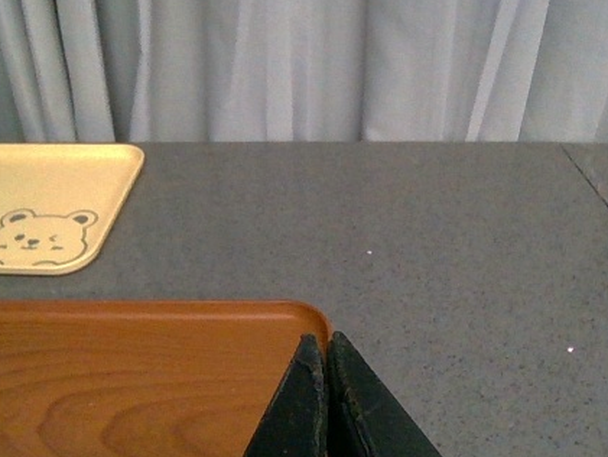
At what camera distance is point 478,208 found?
574mm

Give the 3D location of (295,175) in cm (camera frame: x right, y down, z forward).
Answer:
(-1.0, -5.7, 62.7)

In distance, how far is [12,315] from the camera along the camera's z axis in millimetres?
437

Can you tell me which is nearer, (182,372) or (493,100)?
(182,372)

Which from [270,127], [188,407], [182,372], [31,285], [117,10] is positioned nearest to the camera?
[188,407]

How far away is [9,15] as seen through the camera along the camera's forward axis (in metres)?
0.59

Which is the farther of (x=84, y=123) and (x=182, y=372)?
(x=84, y=123)

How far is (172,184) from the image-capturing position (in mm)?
610

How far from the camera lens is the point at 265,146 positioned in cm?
68.7

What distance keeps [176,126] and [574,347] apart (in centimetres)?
49.0

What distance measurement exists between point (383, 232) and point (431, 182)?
10.8 centimetres

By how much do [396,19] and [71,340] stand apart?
43.0 centimetres

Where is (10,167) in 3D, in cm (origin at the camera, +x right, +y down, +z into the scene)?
(-33.6, -7.0, 64.1)

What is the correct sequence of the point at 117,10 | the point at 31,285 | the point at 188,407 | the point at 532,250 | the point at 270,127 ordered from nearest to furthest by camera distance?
the point at 188,407 → the point at 31,285 → the point at 532,250 → the point at 117,10 → the point at 270,127

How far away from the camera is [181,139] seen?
70.5cm

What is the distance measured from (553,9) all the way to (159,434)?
543 millimetres

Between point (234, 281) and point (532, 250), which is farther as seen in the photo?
point (532, 250)

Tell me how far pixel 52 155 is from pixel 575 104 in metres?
0.60

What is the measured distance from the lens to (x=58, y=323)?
433 millimetres

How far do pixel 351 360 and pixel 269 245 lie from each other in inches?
17.03

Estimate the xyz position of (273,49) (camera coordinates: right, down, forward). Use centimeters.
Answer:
(-3.3, -19.1, 61.2)

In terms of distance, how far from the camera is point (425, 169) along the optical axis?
0.64 metres

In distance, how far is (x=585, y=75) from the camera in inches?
24.65
